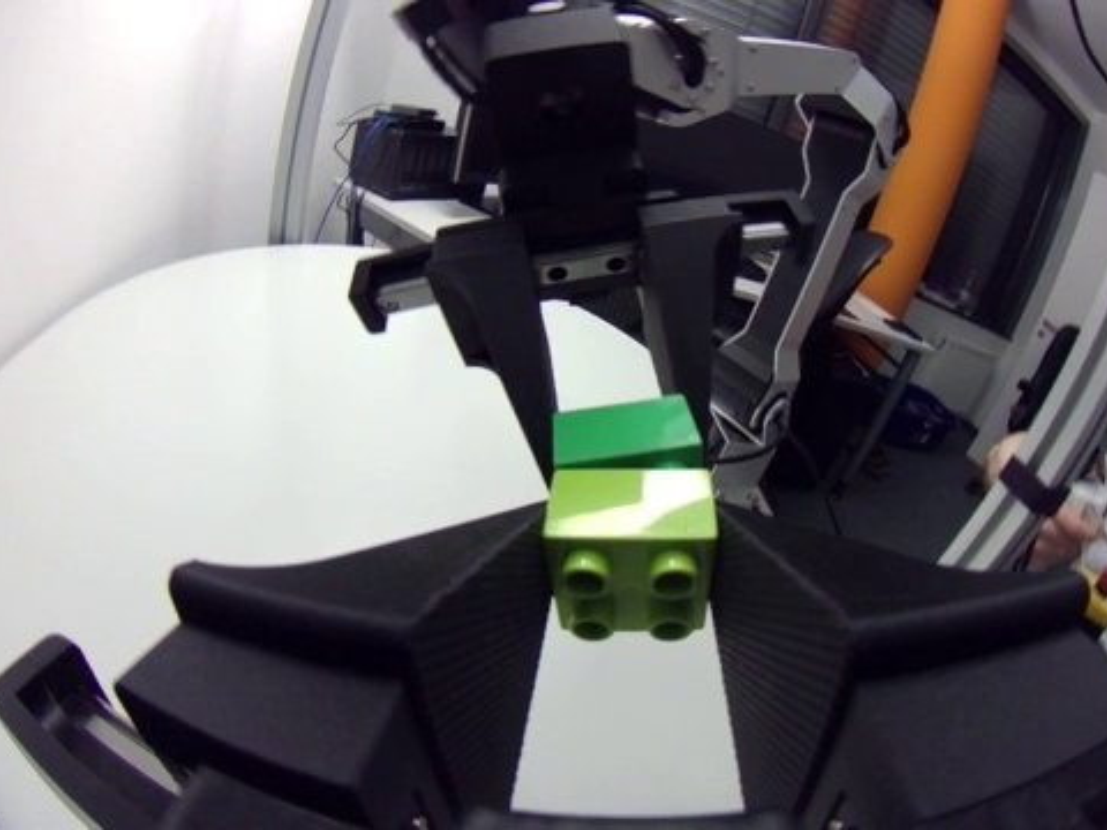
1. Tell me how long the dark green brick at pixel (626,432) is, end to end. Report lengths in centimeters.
3.0 centimeters
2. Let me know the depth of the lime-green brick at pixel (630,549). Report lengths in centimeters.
8.9 centimeters
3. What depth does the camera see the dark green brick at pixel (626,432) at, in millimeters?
107 millimeters
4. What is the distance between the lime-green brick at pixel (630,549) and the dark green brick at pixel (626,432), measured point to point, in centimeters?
2.7 centimeters
